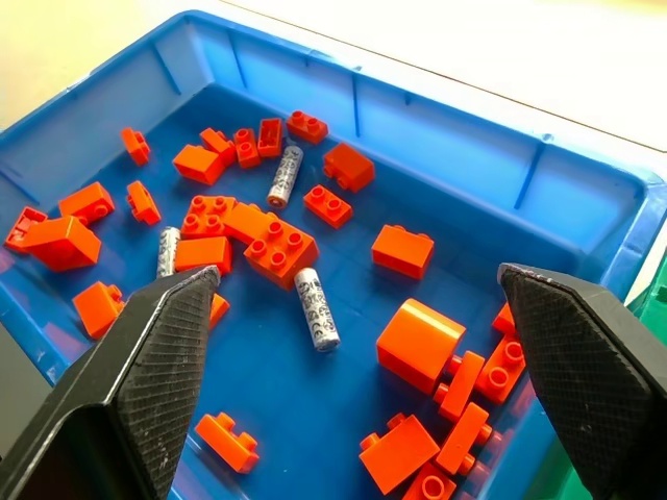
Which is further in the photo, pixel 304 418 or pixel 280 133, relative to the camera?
pixel 280 133

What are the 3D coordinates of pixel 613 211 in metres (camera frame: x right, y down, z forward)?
(0.135, -0.018, 0.192)

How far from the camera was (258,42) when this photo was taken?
0.27m

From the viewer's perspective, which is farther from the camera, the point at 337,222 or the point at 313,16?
the point at 313,16

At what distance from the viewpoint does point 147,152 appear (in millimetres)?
312

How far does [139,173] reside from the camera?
1.009 feet

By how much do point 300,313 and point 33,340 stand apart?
4.87 inches

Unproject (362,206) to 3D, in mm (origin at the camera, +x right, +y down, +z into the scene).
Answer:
(21, -27, 259)

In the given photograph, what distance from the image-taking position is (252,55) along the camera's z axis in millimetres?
288

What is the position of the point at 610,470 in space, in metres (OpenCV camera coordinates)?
(0.044, 0.034, 0.063)

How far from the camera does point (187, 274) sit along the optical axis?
86 millimetres

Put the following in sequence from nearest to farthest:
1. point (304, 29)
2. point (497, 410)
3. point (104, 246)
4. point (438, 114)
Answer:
point (497, 410), point (438, 114), point (104, 246), point (304, 29)

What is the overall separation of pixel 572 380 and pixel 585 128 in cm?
24.5

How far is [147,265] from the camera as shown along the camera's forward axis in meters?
0.26

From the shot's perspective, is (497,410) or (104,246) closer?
(497,410)

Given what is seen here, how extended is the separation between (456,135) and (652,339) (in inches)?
7.06

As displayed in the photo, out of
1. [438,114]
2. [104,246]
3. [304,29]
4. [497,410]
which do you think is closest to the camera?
[497,410]

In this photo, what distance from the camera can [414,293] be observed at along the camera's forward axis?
223mm

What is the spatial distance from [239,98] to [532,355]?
0.31 m

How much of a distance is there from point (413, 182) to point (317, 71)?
9.3cm

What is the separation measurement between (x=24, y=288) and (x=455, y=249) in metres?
0.27

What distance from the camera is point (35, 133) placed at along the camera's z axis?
0.903 ft

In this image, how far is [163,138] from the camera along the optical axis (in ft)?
1.06
